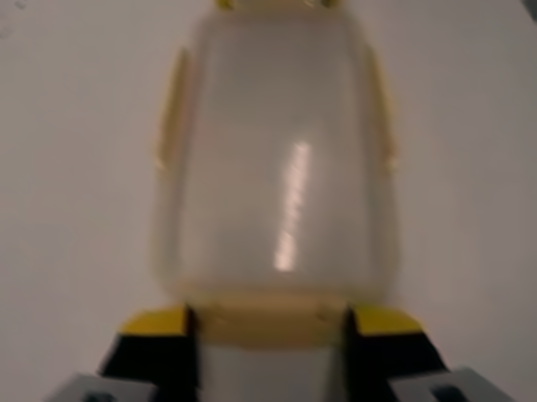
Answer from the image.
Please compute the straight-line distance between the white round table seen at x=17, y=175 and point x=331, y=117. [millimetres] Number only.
204
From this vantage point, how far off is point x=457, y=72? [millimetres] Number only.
162
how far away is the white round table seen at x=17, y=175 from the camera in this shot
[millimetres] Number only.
159
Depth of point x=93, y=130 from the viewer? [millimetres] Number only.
164
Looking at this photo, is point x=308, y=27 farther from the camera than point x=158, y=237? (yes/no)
yes
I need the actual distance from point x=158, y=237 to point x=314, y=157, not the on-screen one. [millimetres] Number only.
85
